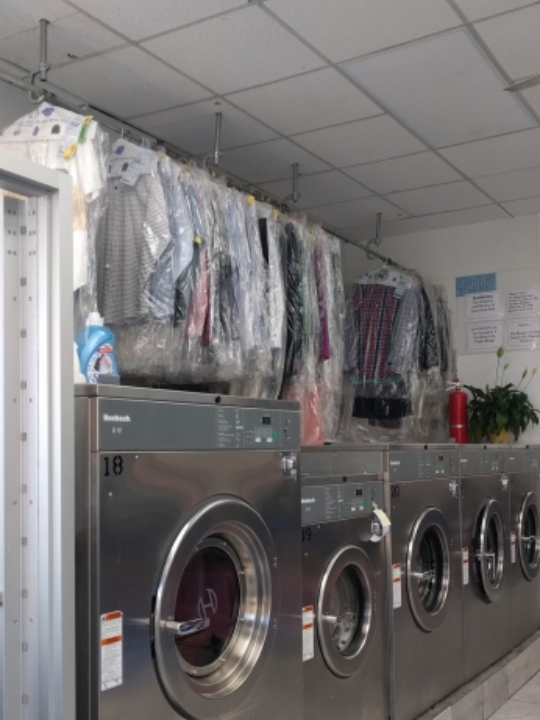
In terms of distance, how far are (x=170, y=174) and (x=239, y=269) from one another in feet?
1.55

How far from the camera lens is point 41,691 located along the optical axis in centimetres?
157

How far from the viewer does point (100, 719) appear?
1.68 meters

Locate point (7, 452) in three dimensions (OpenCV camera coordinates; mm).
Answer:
(-533, 187, 1606)

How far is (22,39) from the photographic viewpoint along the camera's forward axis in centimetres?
303

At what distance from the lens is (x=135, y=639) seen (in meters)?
1.80

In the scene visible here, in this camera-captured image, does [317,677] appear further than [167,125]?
No

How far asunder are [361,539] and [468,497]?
118 cm

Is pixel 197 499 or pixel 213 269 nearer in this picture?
pixel 197 499

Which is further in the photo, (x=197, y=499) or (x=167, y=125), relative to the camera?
(x=167, y=125)

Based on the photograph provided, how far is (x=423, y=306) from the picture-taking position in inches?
194

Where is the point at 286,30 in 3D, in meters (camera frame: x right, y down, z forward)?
(0.06, -1.19, 3.00)

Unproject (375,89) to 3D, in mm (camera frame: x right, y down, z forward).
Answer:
(446, -1135, 3463)

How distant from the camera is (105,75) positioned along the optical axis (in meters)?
3.32

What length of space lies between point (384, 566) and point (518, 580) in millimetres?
1761

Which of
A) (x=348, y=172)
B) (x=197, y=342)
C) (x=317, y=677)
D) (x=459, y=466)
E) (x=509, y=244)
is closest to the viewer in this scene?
(x=317, y=677)

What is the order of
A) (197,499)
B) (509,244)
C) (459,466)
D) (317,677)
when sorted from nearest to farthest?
1. (197,499)
2. (317,677)
3. (459,466)
4. (509,244)

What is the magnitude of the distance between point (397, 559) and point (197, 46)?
212 cm

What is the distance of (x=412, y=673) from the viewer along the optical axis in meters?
3.14

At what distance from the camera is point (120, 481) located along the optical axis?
1.81m

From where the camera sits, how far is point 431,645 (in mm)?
3318

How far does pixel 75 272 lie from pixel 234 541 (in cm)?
96

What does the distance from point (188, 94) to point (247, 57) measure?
1.38 ft
